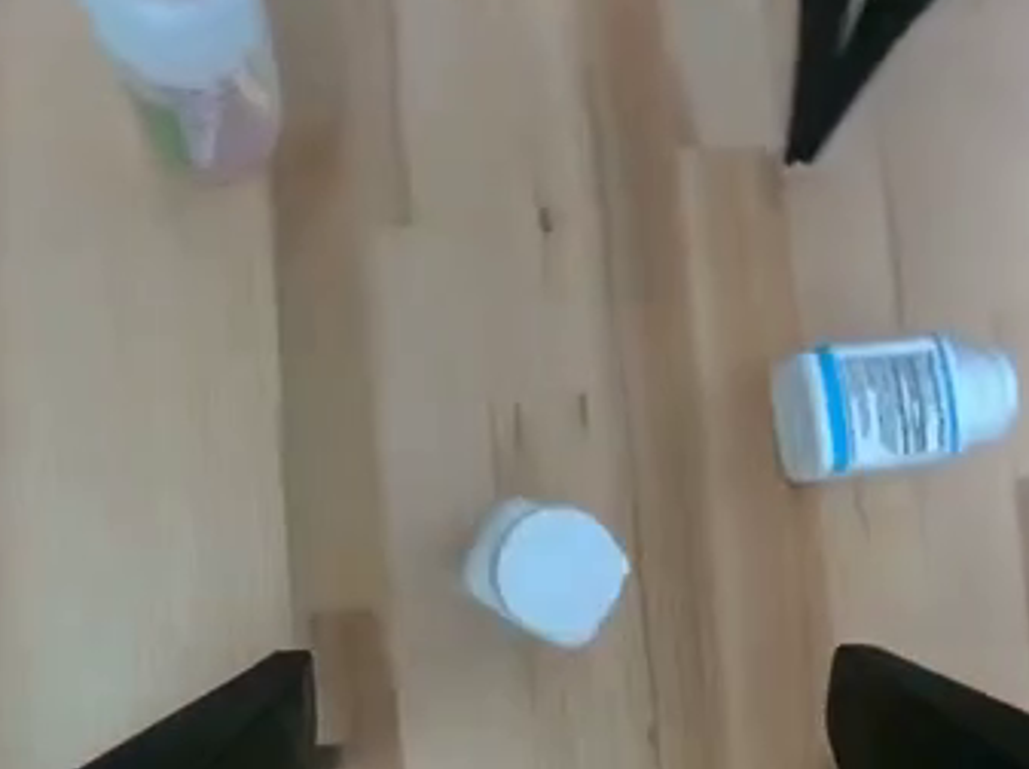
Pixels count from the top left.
the bottle at x=883, y=404 real width: 0.047 meters
Euclidean distance the bottle at x=883, y=404 to the white cap at x=545, y=563: 0.157 meters
the white cap at x=545, y=563 vs the bottle at x=883, y=404 closest: the white cap
